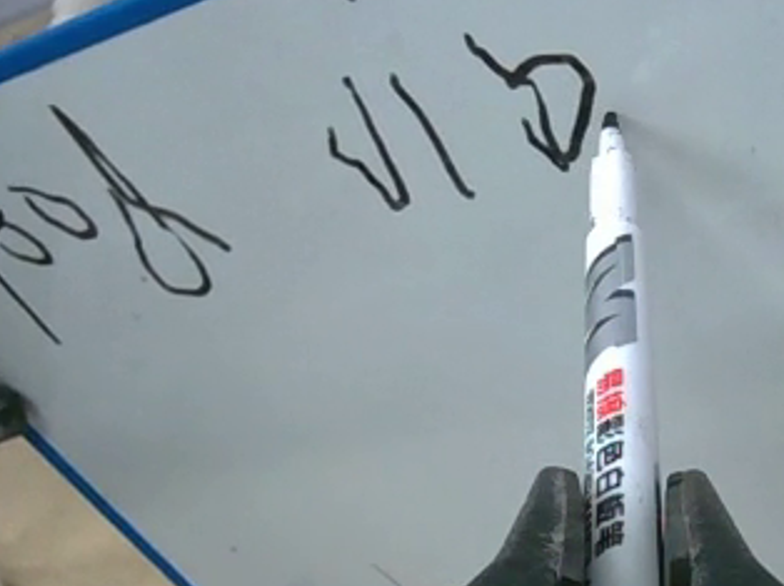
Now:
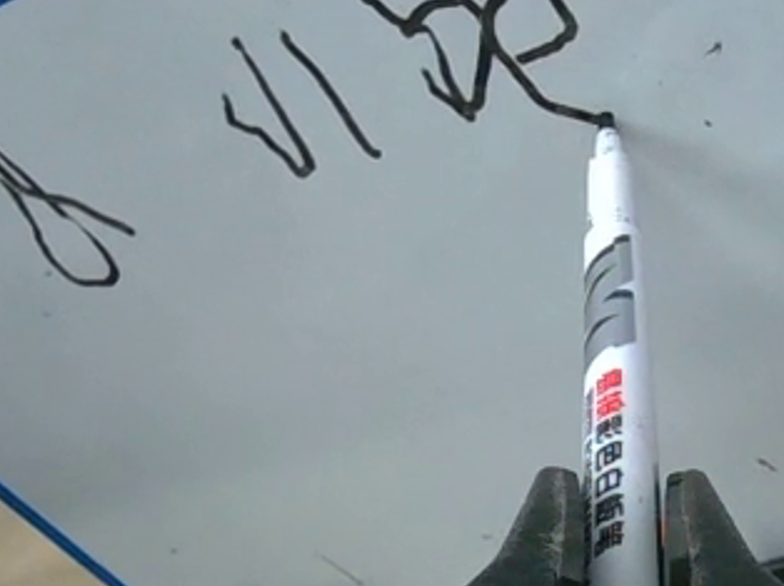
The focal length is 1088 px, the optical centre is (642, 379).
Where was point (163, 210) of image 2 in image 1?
[259, 230]
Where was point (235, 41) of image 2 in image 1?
[346, 79]
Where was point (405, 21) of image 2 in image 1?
[511, 73]
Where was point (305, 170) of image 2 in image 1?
[400, 204]
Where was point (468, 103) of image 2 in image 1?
[563, 154]
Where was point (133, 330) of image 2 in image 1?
[215, 337]
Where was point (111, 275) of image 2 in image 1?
[203, 286]
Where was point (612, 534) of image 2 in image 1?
on the gripper
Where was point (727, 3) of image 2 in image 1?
out of view
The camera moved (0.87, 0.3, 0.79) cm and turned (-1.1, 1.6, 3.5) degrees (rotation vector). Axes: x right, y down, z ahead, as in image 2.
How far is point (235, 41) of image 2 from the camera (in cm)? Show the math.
Same point in image 1: (346, 79)
Lens distortion: small
Corrected for the turn = (346, 79) rotated by (1.1, -1.6, -3.5) degrees = (293, 74)
Parallax in x = 293 - 235 = 58 px
Pixels from centre = 293 - 642 = -349 px
Depth = (focal length * move right - pixels from centre * move ahead) / parallax = (1088 * 0.87 - (-349) * 0.79) / 58 = (946.56 - (-275.71)) / 58 = 1222.27 / 58 = 21.1 cm
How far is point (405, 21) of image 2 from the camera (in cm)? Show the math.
Same point in image 1: (511, 73)
Lens distortion: small
Corrected for the turn = (511, 73) rotated by (1.1, -1.6, -3.5) degrees = (460, 59)
Parallax in x = 460 - 405 = 55 px
Pixels from centre = 460 - 642 = -182 px
Depth = (focal length * move right - pixels from centre * move ahead) / parallax = (1088 * 0.87 - (-182) * 0.79) / 55 = (946.56 - (-143.78)) / 55 = 1090.34 / 55 = 19.8 cm
